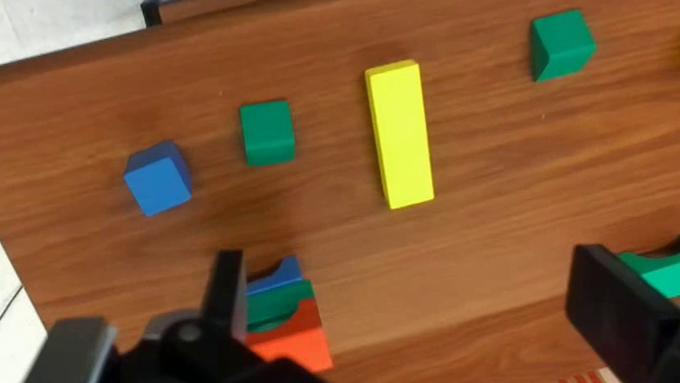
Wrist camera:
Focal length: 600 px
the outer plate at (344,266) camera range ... Outer plate not visible
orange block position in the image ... (304,343)
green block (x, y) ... (284,301)
